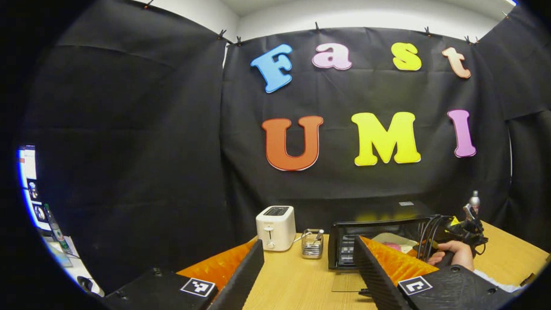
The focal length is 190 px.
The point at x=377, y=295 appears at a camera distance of 6.6 cm.
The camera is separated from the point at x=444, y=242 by 21.5 cm.
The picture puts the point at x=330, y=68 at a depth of 96.5 cm.
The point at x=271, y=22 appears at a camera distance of 123.5 cm.
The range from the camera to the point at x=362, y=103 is 91.3 cm.
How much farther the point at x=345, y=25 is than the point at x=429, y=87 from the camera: 18.3 cm.
